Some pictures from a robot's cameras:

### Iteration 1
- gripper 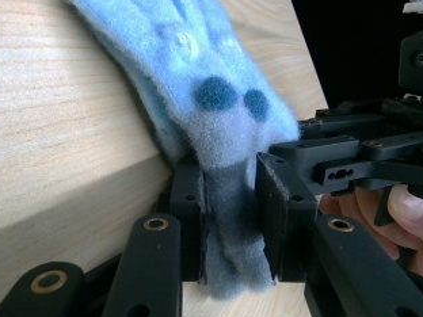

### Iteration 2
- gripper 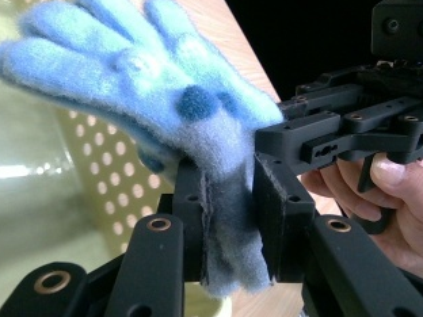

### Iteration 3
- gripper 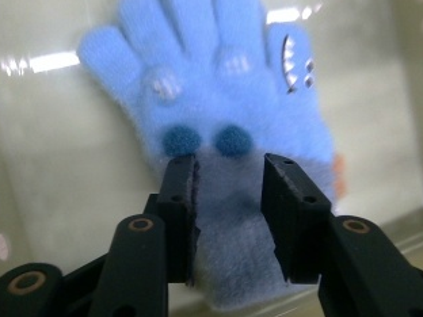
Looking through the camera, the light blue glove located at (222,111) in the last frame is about 10 cm away.
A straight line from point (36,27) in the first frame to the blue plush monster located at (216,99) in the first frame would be 5 cm long.
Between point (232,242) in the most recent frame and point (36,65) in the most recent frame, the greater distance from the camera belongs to point (36,65) in the most recent frame.
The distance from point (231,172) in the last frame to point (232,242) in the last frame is 2 cm.
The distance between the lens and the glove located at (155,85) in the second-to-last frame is 9 cm.
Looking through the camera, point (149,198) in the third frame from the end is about 10 cm away.
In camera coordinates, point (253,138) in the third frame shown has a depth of 10 cm.
